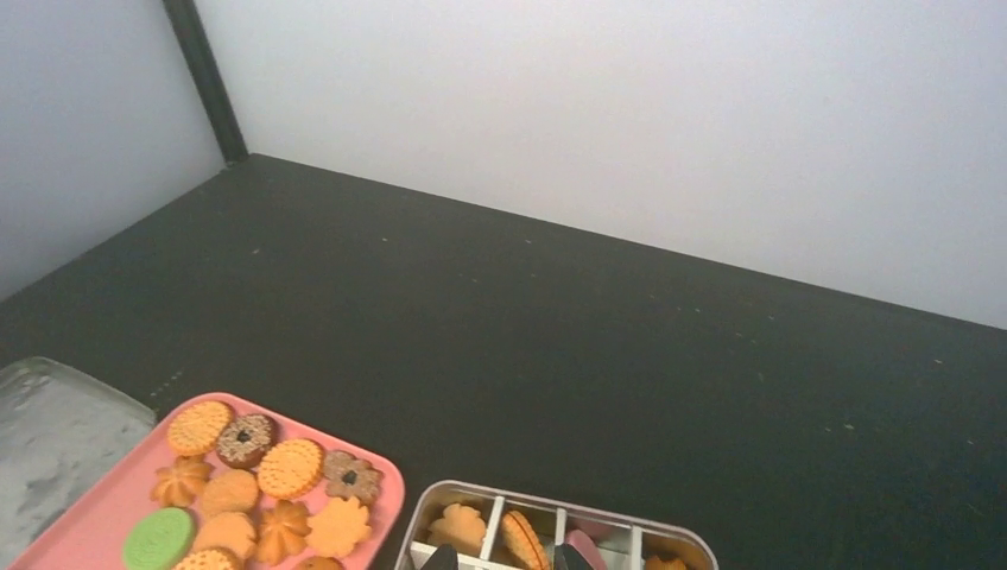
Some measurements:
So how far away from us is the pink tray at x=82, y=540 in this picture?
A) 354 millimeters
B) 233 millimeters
A
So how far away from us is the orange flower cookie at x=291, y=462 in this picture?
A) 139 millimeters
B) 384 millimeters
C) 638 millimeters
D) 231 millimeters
B
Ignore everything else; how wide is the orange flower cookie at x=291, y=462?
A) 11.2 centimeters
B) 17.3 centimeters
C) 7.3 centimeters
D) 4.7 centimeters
D
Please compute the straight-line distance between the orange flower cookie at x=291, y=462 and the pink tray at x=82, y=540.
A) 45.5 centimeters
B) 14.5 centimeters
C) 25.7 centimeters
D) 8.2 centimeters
B
